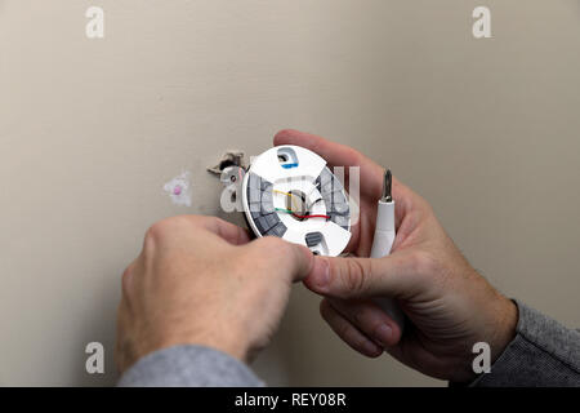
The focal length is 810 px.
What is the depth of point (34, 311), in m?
0.606
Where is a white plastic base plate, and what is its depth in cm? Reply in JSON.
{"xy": [307, 194], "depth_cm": 64.9}
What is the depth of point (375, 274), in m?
0.610
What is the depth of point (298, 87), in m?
0.700
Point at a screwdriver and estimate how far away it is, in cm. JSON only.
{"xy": [386, 243], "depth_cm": 65.7}
